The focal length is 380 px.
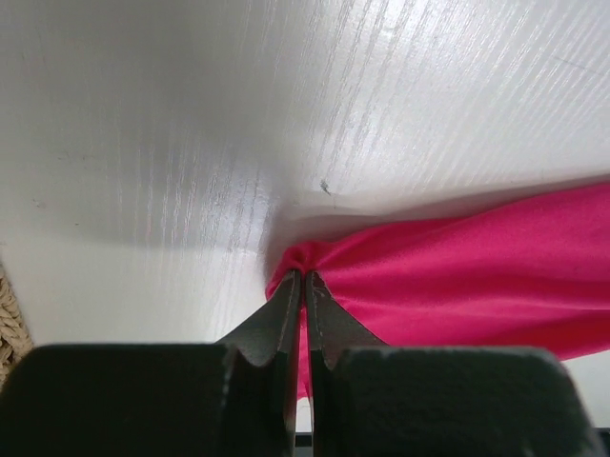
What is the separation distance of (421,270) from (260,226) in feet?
0.24

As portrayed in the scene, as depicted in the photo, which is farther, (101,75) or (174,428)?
(101,75)

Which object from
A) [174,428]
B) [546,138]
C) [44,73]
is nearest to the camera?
[174,428]

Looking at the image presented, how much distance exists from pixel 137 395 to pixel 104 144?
10.9 centimetres

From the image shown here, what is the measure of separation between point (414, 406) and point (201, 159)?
0.11 meters

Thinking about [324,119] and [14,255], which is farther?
[14,255]

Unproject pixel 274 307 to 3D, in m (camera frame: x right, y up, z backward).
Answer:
(-0.009, -0.020, -0.102)

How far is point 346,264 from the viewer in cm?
15.5

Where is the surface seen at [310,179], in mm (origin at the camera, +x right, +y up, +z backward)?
(1, 20, -135)

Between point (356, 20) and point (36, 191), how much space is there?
4.65 inches

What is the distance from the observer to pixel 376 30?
0.331 ft

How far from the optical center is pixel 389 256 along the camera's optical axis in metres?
0.15

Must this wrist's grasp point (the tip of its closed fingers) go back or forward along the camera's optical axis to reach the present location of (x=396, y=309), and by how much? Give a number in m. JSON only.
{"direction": "forward", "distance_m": 0.027}

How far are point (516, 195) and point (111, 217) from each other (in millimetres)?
158

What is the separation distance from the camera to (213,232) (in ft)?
0.49

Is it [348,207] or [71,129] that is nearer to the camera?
[71,129]

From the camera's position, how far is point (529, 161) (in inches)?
5.43

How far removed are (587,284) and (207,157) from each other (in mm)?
186

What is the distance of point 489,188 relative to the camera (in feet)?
0.48

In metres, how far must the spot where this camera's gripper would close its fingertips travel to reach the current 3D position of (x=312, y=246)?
0.01

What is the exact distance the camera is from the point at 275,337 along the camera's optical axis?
8.2 centimetres

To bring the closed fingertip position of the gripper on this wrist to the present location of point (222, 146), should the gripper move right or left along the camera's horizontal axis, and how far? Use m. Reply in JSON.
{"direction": "left", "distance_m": 0.026}

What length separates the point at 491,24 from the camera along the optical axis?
0.10 meters

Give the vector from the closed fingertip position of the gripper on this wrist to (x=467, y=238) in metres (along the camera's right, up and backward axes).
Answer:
(0.068, 0.015, -0.005)

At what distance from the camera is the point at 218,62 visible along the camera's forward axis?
0.10 meters

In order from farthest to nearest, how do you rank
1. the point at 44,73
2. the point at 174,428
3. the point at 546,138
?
the point at 546,138
the point at 44,73
the point at 174,428

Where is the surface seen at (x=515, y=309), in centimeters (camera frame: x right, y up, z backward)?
(10.4, -3.8, -18.6)
